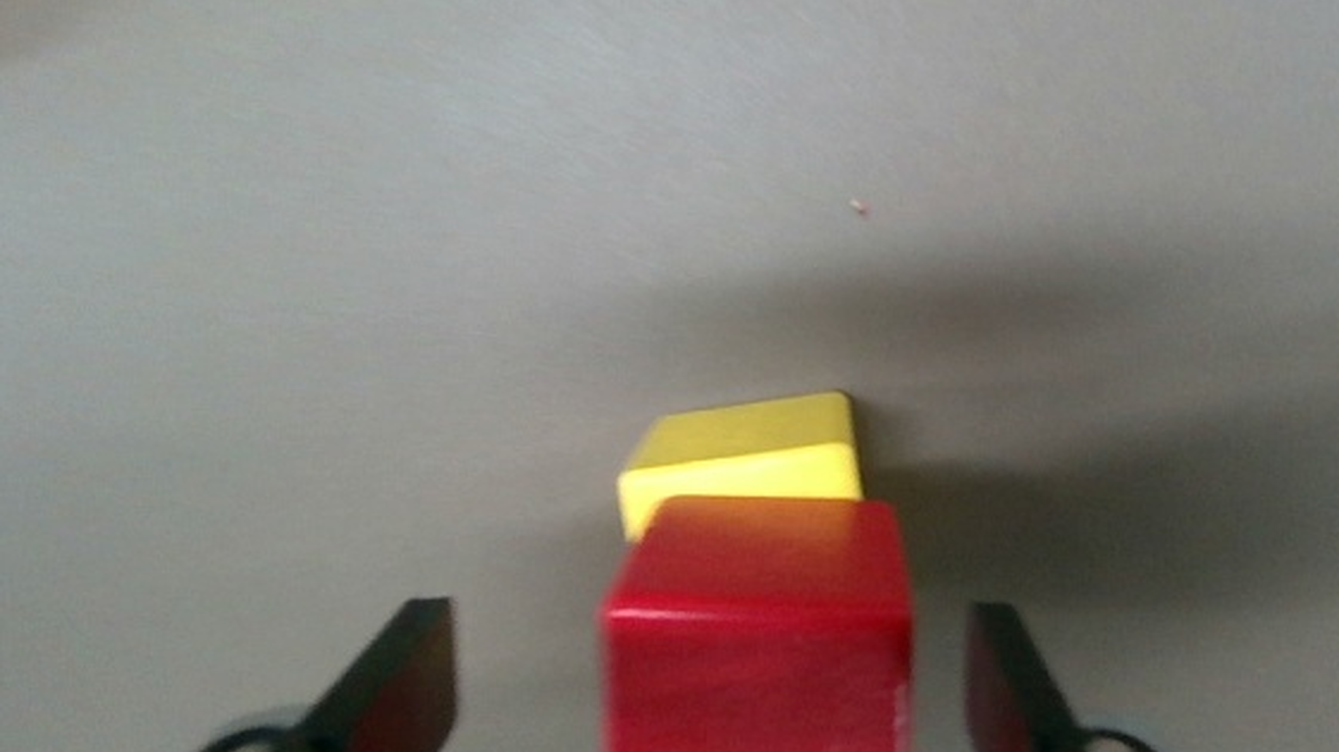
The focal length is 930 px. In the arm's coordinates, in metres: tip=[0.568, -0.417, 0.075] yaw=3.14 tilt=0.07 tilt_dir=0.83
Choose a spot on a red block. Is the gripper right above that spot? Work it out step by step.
Red block: pixel (760, 662)
Where the gripper would land: (713, 627)
Offset right in the image: about 0.009 m
Offset up in the image: about 0.004 m
Image right, in the arm's axes = (cos(yaw), sin(yaw)) = (cos(3.14), sin(3.14)) = (-1.000, 0.002)
Image up, in the arm's axes = (-sin(yaw), cos(yaw)) = (-0.002, -1.000)
Move = offset right * image right + offset up * image up = 0.009 * (-1.000, 0.002) + 0.004 * (-0.002, -1.000) = (-0.009, -0.004) m
Goal = tip + move = (0.568, -0.417) + (-0.009, -0.004) = (0.559, -0.421) m
Distance to move = sqrt((-0.009)^2 + (-0.004)^2) = 0.010 m
Lined up (within 0.02 m)? 0.010 < 0.02, so yes
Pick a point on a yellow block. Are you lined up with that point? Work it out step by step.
Yellow block: pixel (745, 454)
Where the gripper would land: (713, 627)
Offset right in the image: about 0.003 m
Offset up in the image: about 0.017 m
Image right, in the arm's axes = (cos(yaw), sin(yaw)) = (cos(3.14), sin(3.14)) = (-1.000, 0.002)
Image up, in the arm's axes = (-sin(yaw), cos(yaw)) = (-0.002, -1.000)
Move = offset right * image right + offset up * image up = 0.003 * (-1.000, 0.002) + 0.017 * (-0.002, -1.000) = (-0.003, -0.017) m
Goal = tip + move = (0.568, -0.417) + (-0.003, -0.017) = (0.565, -0.434) m
Distance to move = sqrt((-0.003)^2 + (-0.017)^2) = 0.017 m
Lined up (within 0.02 m)? 0.017 < 0.02, so yes
